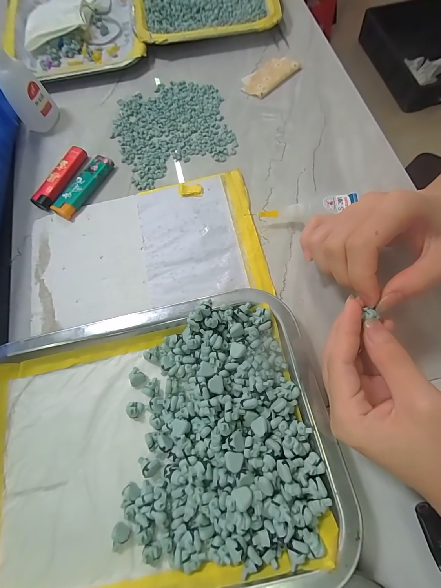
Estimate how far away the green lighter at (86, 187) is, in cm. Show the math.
Edge pixels: (108, 158), (59, 215)
Actual size ≈ 7.9 cm
Apparent size = √((108 − 59)² + (215 − 158)²) = 75 px
Focal length ≈ 270 px
Depth = focal length × actual size / apparent size = 270 × 7.9 / 75 = 28.4 cm
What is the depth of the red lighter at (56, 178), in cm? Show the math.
Edge pixels: (81, 148), (37, 207)
Actual size ≈ 7.8 cm
Apparent size = √((81 − 37)² + (207 − 148)²) = 74 px
Depth = focal length × actual size / apparent size = 270 × 7.8 / 74 = 28.5 cm
